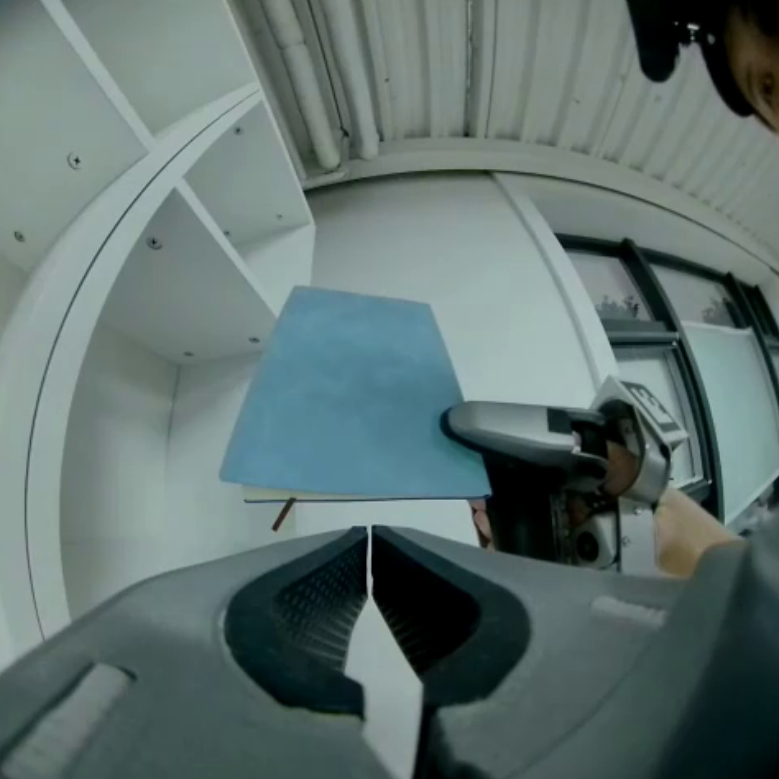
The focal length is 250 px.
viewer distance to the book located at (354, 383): 16.7 centimetres
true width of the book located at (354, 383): 14.8 centimetres
